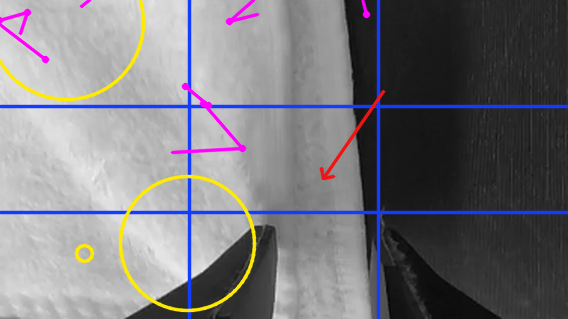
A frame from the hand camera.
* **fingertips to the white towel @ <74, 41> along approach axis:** 39 millimeters.
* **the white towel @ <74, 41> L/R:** Left.
